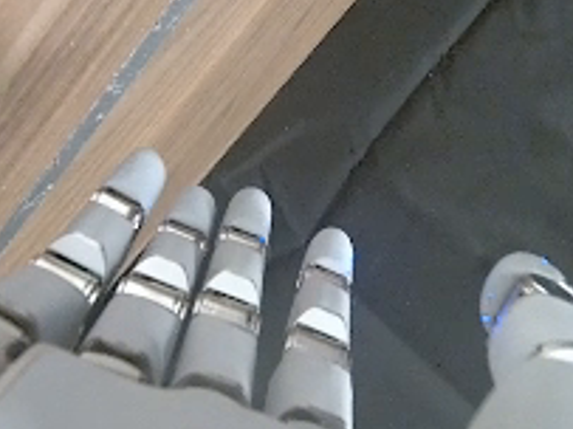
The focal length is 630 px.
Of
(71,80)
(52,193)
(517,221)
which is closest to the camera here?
(71,80)

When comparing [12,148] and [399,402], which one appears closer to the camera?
[12,148]

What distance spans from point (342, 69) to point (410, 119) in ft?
0.226

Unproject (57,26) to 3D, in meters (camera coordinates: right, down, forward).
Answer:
(-0.082, -0.062, 0.224)

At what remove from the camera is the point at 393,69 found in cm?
52.5

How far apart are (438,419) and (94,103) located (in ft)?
1.311

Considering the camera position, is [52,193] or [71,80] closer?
[71,80]

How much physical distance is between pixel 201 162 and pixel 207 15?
0.628 feet

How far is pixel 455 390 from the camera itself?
1.766ft

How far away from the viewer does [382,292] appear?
0.544 m

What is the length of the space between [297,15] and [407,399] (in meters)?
0.316

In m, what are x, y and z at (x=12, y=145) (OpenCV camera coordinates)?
(-0.114, -0.026, 0.257)

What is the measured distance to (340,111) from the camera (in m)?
0.537

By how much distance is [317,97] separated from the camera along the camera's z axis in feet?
1.771

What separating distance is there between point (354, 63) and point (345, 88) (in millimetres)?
20

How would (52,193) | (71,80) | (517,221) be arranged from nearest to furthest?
1. (71,80)
2. (52,193)
3. (517,221)

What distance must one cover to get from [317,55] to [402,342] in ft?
0.784

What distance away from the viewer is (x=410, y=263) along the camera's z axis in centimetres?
53.7

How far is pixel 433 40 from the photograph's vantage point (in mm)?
517

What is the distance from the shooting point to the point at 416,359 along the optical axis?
1.784 ft

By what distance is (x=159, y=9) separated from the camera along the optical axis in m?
0.271

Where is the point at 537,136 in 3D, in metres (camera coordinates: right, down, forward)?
(0.197, -0.056, 0.507)

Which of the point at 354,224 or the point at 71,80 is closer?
the point at 71,80
